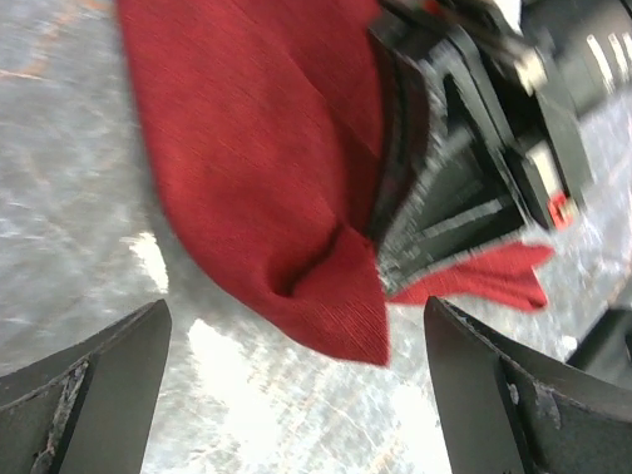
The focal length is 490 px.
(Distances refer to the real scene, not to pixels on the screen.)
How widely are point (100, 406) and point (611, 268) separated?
0.42 metres

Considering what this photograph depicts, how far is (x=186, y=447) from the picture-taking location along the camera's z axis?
7.73 inches

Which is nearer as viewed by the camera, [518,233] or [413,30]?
[413,30]

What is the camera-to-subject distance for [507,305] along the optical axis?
11.90 inches

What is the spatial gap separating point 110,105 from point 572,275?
33.6 centimetres

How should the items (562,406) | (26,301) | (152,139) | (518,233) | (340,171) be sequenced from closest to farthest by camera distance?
(562,406) < (26,301) < (152,139) < (518,233) < (340,171)

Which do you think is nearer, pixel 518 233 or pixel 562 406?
pixel 562 406

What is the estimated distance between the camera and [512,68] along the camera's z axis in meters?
0.15

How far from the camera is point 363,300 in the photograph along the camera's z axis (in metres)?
0.18

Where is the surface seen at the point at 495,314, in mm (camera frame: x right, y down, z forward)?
(115, 50, 316)

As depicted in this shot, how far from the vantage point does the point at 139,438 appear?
119 mm

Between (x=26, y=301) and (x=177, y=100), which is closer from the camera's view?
(x=26, y=301)

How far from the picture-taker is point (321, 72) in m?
0.24

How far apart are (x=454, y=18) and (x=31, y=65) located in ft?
0.48

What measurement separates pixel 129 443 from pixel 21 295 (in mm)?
85

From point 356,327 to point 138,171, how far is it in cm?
10.4

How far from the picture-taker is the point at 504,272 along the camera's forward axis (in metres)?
0.29

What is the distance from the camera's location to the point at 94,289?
7.10 inches

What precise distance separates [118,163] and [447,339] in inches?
5.42

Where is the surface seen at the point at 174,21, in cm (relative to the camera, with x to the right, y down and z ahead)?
(-5.7, -8.6, 19.7)

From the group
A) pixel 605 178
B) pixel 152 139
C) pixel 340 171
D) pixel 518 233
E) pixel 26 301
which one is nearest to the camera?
pixel 26 301

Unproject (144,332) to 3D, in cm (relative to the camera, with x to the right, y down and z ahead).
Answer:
(-4.4, 2.5, 12.4)

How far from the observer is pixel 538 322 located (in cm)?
34.3
